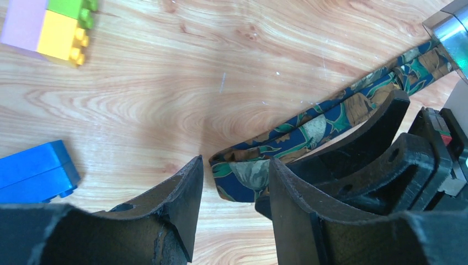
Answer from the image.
To slide the blue block located at (44, 157) away from the centre of the photo, which side of it should you push on, left or right?
right
Splitting the image down the middle, would the right piece hold more or less of the fabric located at (410, 73) than the left piece?
more
To push the blue block located at (44, 157) off the nearer of the photo's left and right edges, which side of it do I poke, left or right?
right
